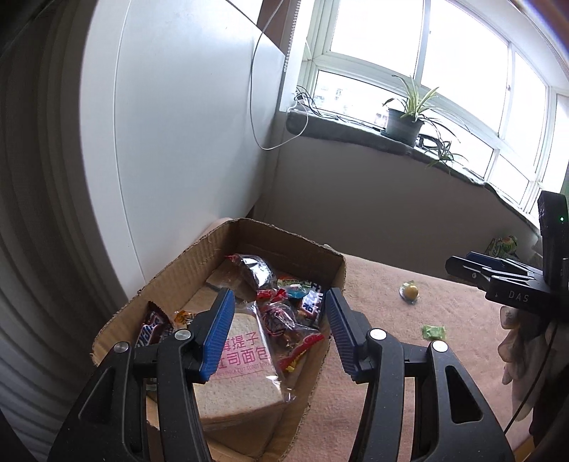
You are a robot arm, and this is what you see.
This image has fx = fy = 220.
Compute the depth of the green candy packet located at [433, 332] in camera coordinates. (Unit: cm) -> 25
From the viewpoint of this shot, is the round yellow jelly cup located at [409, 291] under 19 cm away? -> no
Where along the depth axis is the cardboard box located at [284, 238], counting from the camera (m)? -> 0.30
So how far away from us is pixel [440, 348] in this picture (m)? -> 0.06
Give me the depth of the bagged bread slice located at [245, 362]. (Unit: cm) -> 16
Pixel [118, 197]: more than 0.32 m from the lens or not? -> no
